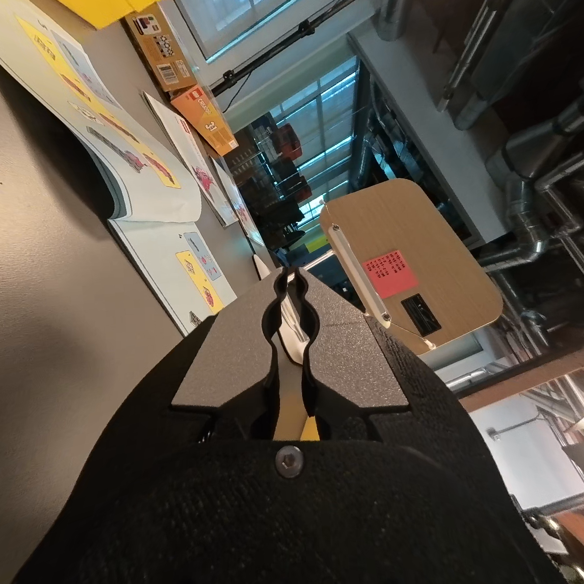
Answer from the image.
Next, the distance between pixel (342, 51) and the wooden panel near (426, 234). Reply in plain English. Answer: The 3D distance between pixel (342, 51) and the wooden panel near (426, 234) comes to 399 centimeters.
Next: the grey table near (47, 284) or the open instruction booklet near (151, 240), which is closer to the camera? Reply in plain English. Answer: Measured from the camera, the closer of the grey table near (47, 284) and the open instruction booklet near (151, 240) is the grey table.
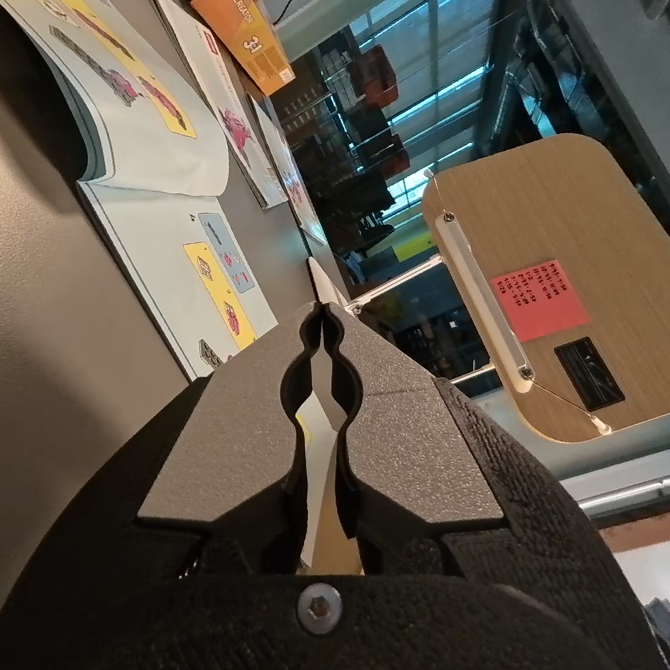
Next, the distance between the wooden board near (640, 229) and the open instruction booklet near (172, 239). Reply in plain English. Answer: The 3D distance between the wooden board near (640, 229) and the open instruction booklet near (172, 239) comes to 50 centimeters.
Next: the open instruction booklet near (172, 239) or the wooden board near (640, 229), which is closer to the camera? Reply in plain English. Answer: Measured from the camera, the closer of the open instruction booklet near (172, 239) and the wooden board near (640, 229) is the open instruction booklet.
